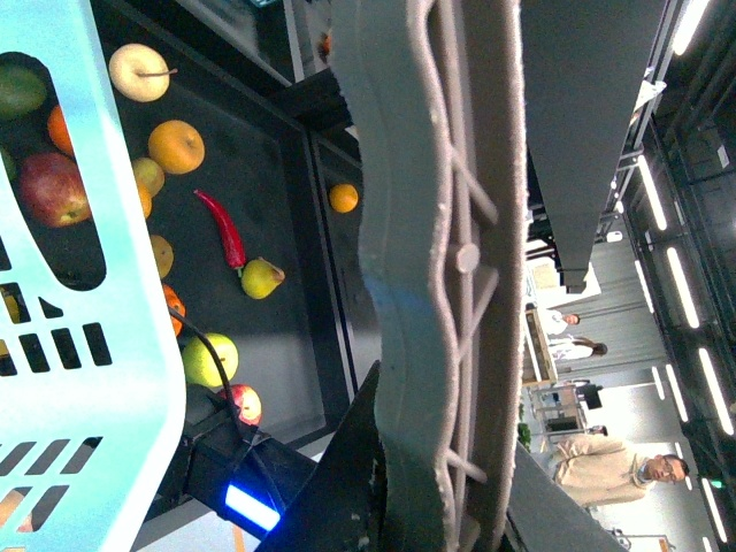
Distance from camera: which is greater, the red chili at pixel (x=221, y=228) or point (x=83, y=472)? red chili at pixel (x=221, y=228)
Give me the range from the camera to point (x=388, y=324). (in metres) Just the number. 0.067
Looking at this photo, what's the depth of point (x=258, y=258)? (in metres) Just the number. 0.821
